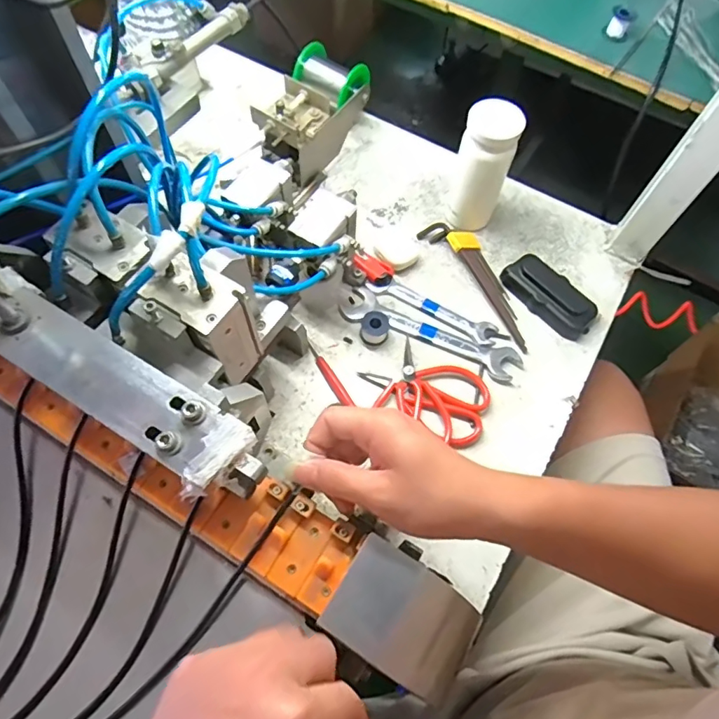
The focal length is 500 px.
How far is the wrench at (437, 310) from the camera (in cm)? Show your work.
Edges: (379, 280), (505, 340)
Real size parallel to the image plane ≈ 15.3 cm
Size in the image = √((505 − 379)² + (340 − 280)²) = 140 px
Depth = focal length × real size / size in the image = 500 × 15.3 / 140 = 54.6 cm
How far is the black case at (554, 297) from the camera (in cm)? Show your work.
Edges: (507, 265), (588, 330)
Real size parallel to the image plane ≈ 11.5 cm
Size in the image = √((588 − 507)² + (330 − 265)²) = 104 px
Depth = focal length × real size / size in the image = 500 × 11.5 / 104 = 55.3 cm
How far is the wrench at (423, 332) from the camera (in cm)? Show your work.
Edges: (340, 296), (523, 369)
Real size parallel to the image plane ≈ 21.0 cm
Size in the image = √((523 − 340)² + (369 − 296)²) = 197 px
Depth = focal length × real size / size in the image = 500 × 21.0 / 197 = 53.3 cm
